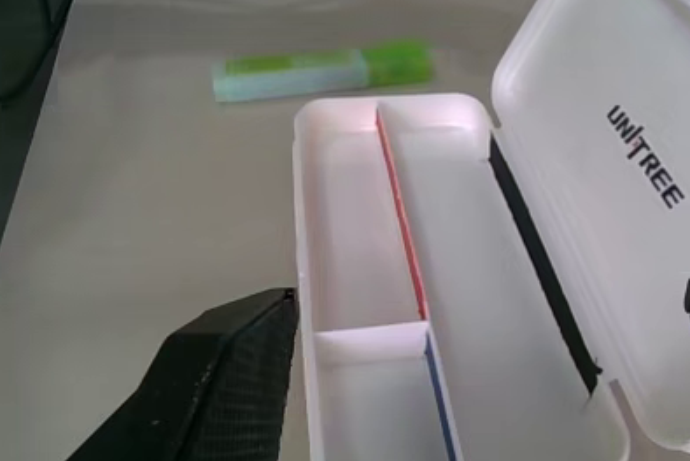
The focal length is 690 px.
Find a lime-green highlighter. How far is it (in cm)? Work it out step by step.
Pixel: (398, 62)
Endpoints: (212, 82), (430, 60)
Span in pixels = √((430 - 212)² + (82 - 60)²) = 219 px
Actual span ≈ 11.0 cm
Depth = focal length × actual span / span in pixels = 690 × 11.0 / 219 = 34.7 cm
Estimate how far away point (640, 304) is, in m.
0.208
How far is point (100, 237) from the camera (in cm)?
26.4
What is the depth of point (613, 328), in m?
0.214
